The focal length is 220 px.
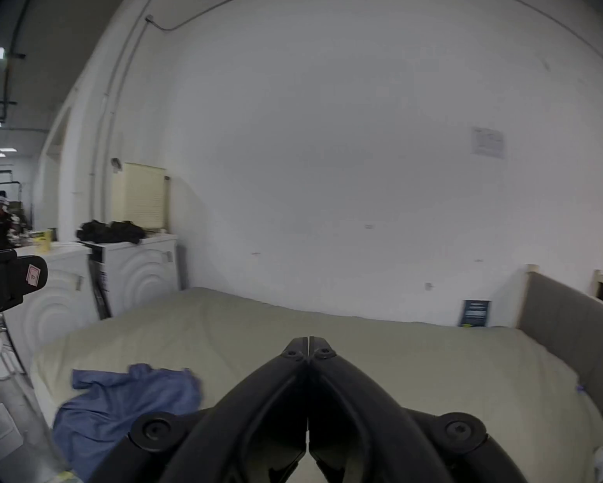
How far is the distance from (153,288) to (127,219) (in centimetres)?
48.8

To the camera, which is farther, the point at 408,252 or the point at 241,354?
the point at 408,252

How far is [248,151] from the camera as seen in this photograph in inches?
49.91

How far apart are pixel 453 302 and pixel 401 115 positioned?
102.3 centimetres

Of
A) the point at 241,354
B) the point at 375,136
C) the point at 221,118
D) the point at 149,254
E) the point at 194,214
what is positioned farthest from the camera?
the point at 194,214

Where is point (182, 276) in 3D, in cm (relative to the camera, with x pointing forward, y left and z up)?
(157.3, 94.3, -27.0)

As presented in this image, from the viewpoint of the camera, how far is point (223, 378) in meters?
0.561

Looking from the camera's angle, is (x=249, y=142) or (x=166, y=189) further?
(x=166, y=189)

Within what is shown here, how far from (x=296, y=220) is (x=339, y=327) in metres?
0.600

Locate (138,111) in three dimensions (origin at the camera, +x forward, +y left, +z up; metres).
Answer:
(1.684, 1.764, 1.406)

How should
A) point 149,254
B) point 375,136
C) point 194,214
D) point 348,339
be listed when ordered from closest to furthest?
1. point 348,339
2. point 375,136
3. point 149,254
4. point 194,214

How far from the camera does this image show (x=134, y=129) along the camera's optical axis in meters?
1.712

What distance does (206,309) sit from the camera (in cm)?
104.6

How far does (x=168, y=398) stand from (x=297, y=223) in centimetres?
99.7

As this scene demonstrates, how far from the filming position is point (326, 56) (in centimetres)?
103.7

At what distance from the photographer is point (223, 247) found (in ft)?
4.568

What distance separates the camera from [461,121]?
0.847 metres

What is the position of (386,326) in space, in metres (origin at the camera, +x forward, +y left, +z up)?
(0.958, -0.409, -0.410)

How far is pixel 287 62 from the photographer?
3.679 ft

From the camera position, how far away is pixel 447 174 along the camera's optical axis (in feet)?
3.009

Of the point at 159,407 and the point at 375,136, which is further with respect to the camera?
the point at 375,136

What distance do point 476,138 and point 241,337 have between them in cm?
148.0

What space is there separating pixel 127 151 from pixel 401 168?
2.574 metres
